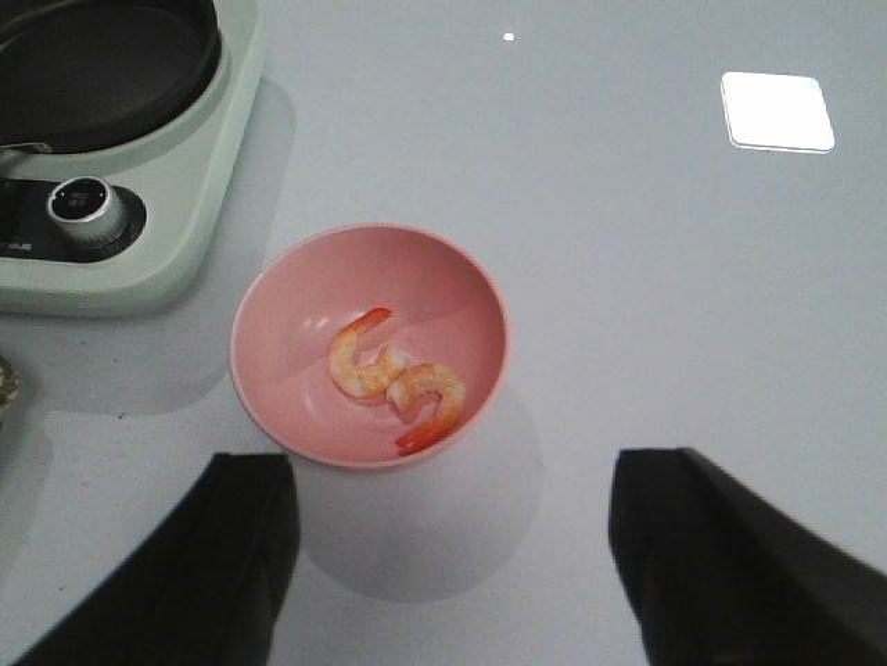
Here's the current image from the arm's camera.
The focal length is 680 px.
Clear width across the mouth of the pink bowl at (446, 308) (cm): 13 centimetres
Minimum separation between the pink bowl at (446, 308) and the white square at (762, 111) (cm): 25 centimetres
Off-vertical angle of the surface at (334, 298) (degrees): 30 degrees
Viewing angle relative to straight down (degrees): 29 degrees
